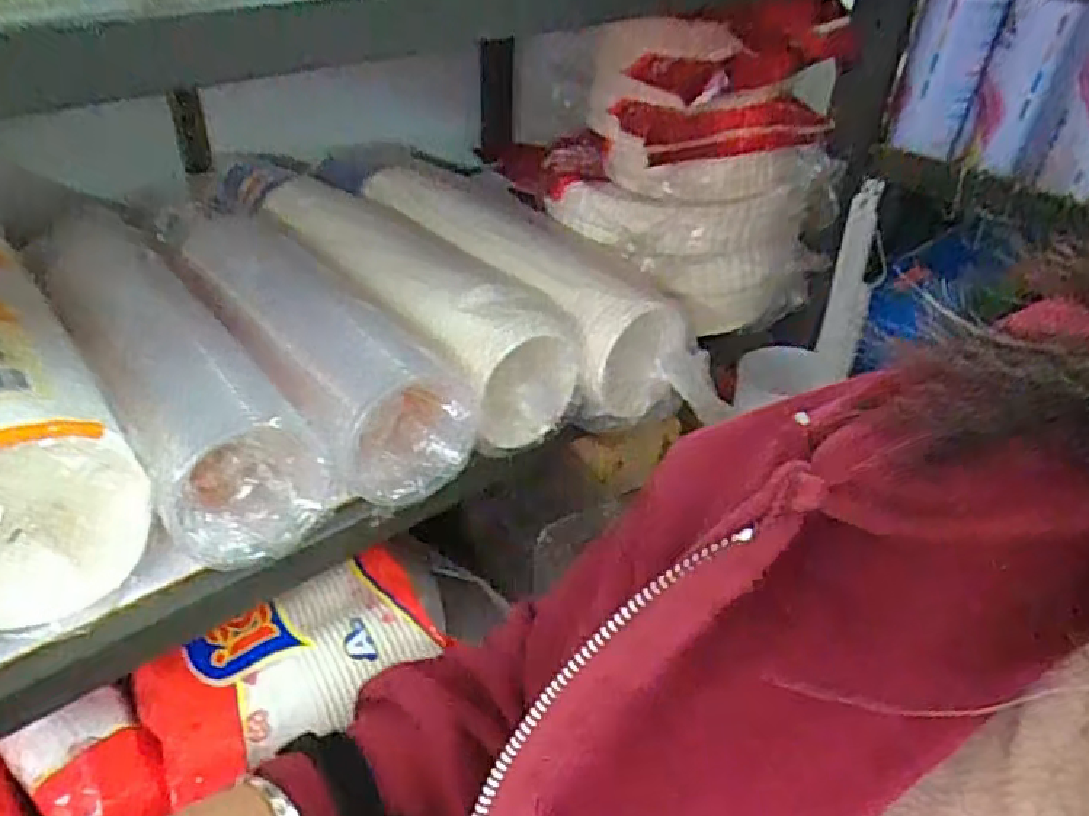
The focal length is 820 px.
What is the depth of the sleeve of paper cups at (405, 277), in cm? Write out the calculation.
Edge pixels: (251, 159), (541, 440)
True size ≈ 31.7 cm
Apparent size = √((541 − 251)² + (440 − 159)²) = 404 px
Depth = focal length × true size ÷ apparent size = 820 × 31.7 ÷ 404 = 64.3 cm
